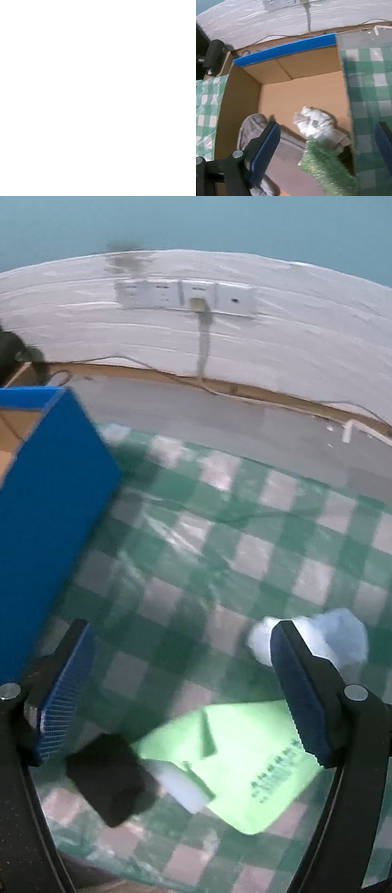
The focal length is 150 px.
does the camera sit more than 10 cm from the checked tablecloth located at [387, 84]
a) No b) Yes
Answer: b
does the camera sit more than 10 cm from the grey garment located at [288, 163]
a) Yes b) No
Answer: a
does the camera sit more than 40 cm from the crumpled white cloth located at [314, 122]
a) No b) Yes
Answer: a
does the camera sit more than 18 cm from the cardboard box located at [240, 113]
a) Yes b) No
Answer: a
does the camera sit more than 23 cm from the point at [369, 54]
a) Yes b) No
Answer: a
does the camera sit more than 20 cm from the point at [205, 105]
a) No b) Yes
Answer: b
